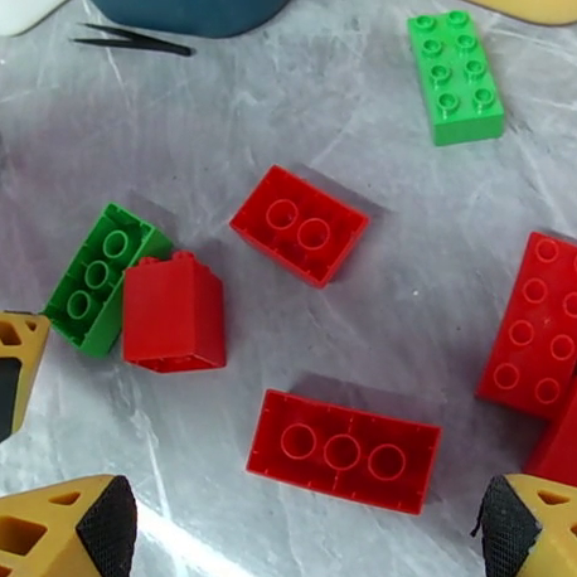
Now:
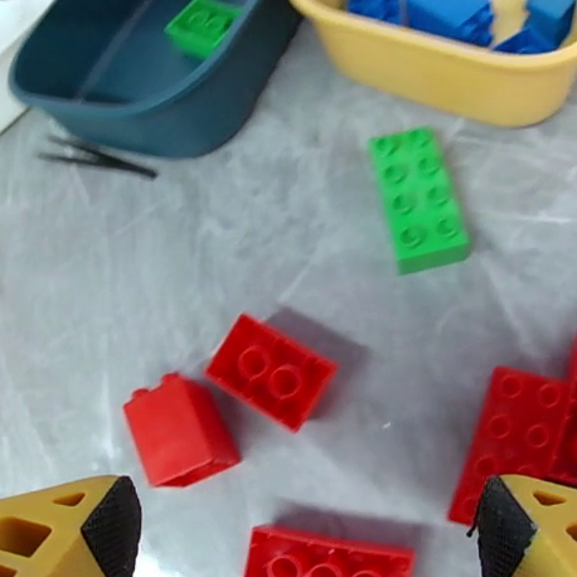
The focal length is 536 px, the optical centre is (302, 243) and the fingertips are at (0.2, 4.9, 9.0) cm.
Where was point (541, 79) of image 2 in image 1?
out of view
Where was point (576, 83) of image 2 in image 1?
out of view
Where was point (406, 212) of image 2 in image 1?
[443, 80]
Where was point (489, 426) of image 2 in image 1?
[524, 289]
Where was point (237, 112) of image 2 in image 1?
out of view
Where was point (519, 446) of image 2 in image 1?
[556, 313]
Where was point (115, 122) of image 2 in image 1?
out of view
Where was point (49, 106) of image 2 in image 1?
out of view
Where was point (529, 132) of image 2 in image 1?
[563, 32]
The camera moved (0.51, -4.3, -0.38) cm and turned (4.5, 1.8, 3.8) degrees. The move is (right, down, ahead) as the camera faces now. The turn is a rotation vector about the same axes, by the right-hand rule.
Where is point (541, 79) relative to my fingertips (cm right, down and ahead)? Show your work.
Match in image 1: out of view, so can't triangulate
Depth by eye ≈ 20.6 cm
Right of the camera ≈ 10.4 cm
Down from the camera ≈ -7.1 cm
From the fingertips = (right, down, depth) - fingertips = (10.4, -7.1, 20.6) - (0.2, 4.9, 9.0) = (10.2, -12.0, 11.6) cm
Between the fingers? no
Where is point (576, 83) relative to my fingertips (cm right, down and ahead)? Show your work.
Match in image 1: out of view, so can't triangulate
Depth by eye ≈ 25.7 cm
Right of the camera ≈ 15.3 cm
Down from the camera ≈ -8.9 cm
From the fingertips = (right, down, depth) - fingertips = (15.3, -8.9, 25.7) - (0.2, 4.9, 9.0) = (15.1, -13.8, 16.7) cm
Between the fingers? no
